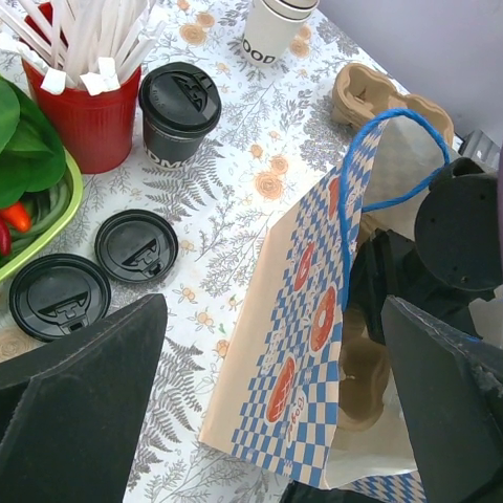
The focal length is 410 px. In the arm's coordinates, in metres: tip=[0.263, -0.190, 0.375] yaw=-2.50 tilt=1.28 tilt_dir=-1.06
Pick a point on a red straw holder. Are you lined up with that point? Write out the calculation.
Red straw holder: at (87, 115)
Spot straight below the gripper: (154, 379)
Error right in the picture ≈ -0.104 m
Error up in the picture ≈ 0.230 m
Picture right, in the arm's axes = (cos(yaw), sin(yaw)) = (cos(-2.50), sin(-2.50)) = (-0.801, -0.598)
Picture up, in the arm's axes = (-sin(yaw), cos(yaw)) = (0.598, -0.801)
Move = error right × picture right + error up × picture up = -0.104 × (-0.801, -0.598) + 0.230 × (0.598, -0.801) = (0.221, -0.122) m
Goal = tip + move = (0.263, -0.190) + (0.221, -0.122) = (0.484, -0.312) m
Length of the move = √(0.221² + (-0.122)²) = 0.252 m
Lined up (within 0.02 m)? 0.252 ≥ 0.02, so no
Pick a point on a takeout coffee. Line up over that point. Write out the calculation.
Takeout coffee: at (180, 110)
Spot straight below the gripper: (154, 379)
Error right in the picture ≈ -0.017 m, after correcting for the viewing angle (in raw pixels, the point is right of the landing spot)
Error up in the picture ≈ 0.266 m
Picture right, in the arm's axes = (cos(yaw), sin(yaw)) = (cos(-2.50), sin(-2.50)) = (-0.801, -0.598)
Picture up, in the arm's axes = (-sin(yaw), cos(yaw)) = (0.598, -0.801)
Move = error right × picture right + error up × picture up = -0.017 × (-0.801, -0.598) + 0.266 × (0.598, -0.801) = (0.173, -0.203) m
Goal = tip + move = (0.263, -0.190) + (0.173, -0.203) = (0.436, -0.393) m
Length of the move = √(0.173² + (-0.203)²) = 0.267 m
Already lined up (within 0.02 m)? 0.267 ≥ 0.02, so no
